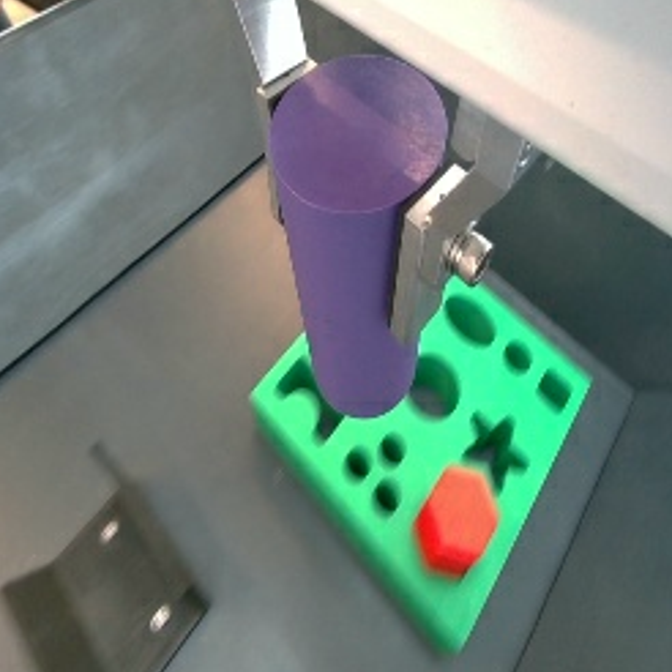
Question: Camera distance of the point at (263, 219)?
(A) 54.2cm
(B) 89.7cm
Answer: (A) 54.2cm

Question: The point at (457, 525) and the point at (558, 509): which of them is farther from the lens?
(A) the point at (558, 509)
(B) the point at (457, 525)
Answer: (A) the point at (558, 509)

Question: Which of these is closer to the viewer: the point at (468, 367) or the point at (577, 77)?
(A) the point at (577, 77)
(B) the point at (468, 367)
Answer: (A) the point at (577, 77)

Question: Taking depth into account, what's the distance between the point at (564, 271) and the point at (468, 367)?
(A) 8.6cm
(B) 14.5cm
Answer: (B) 14.5cm

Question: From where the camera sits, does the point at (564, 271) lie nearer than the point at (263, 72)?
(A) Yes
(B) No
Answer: (B) No

